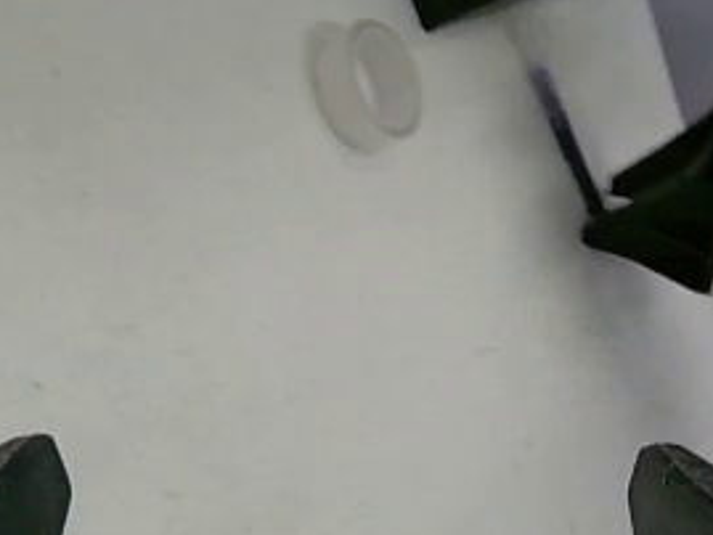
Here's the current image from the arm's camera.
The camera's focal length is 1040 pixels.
depth of the pen seen at x=565, y=144	59.4 cm.
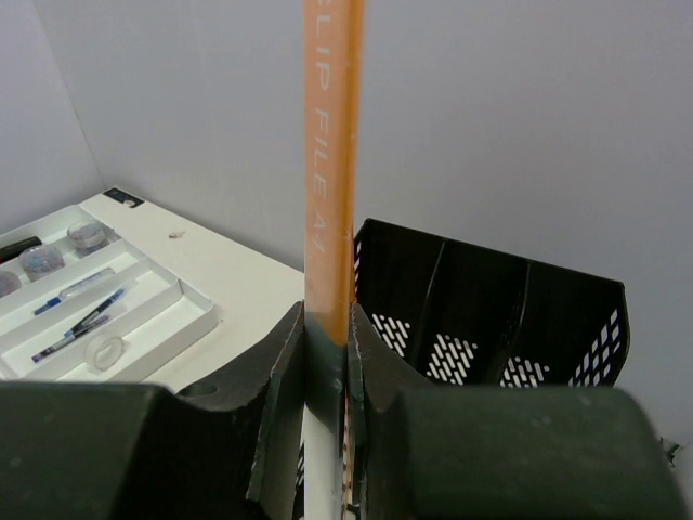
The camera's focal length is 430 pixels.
depth of the surface at x=341, y=145	9.8 cm.
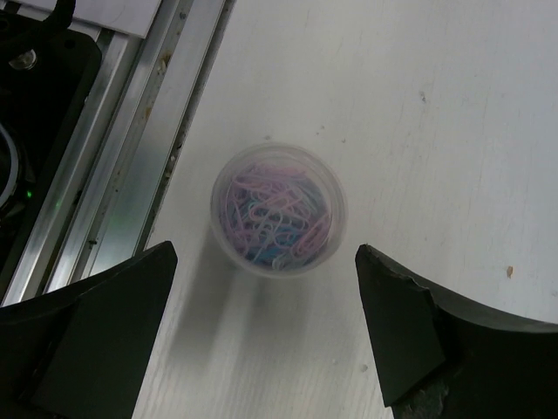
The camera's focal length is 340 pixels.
depth of the surface at x=270, y=222	16.5 cm.
